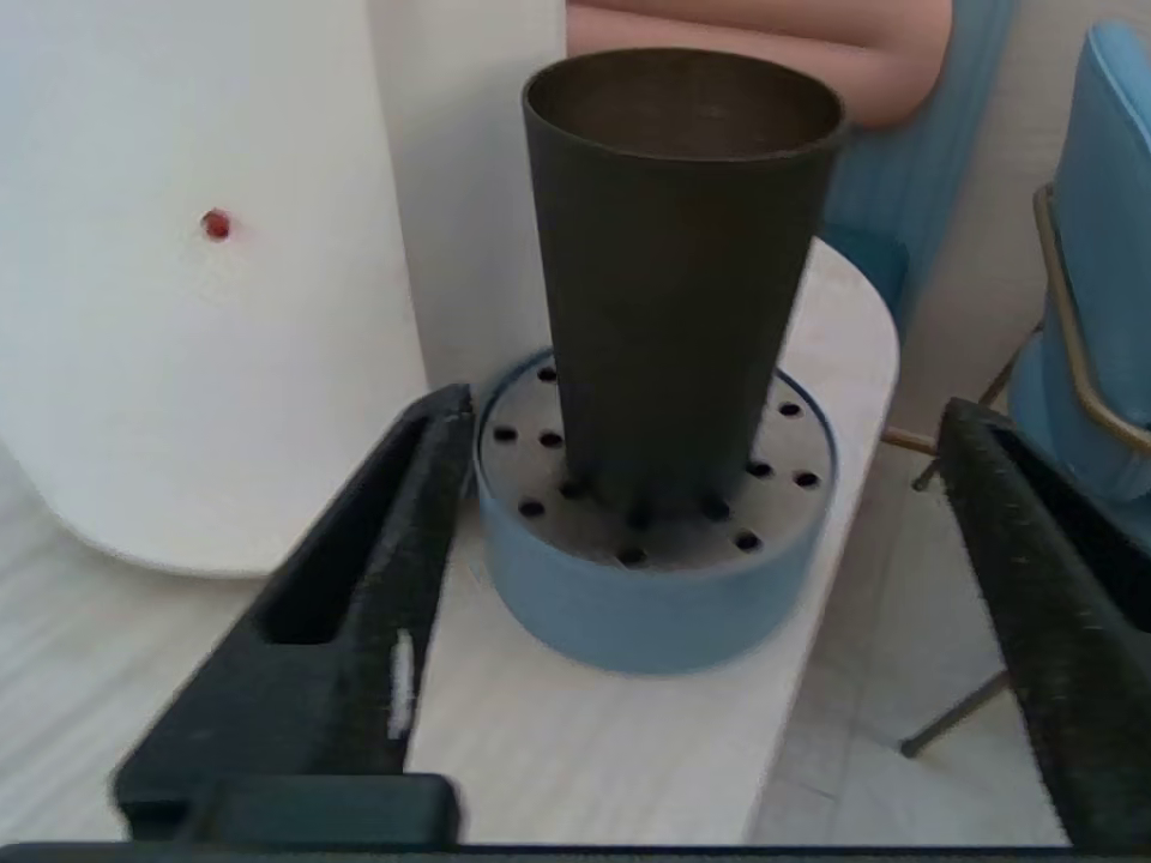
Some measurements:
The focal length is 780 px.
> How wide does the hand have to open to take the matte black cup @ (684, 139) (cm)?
Roughly 6.7cm
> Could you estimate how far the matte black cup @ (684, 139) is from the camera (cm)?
Roughly 22.2cm
